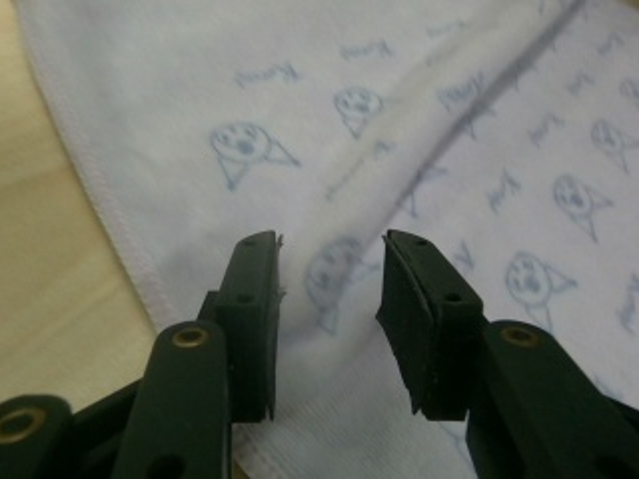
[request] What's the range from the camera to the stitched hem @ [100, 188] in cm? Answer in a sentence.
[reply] The depth is 11.6 cm.
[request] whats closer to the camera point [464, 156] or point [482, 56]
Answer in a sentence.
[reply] Point [464, 156] sits closer.
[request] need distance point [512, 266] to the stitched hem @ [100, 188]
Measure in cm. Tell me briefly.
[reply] roughly 13.3 cm
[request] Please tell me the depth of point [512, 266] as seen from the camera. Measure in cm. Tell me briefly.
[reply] Close to 15.2 cm.
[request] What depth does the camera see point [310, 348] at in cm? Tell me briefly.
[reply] 9.9 cm from the camera.
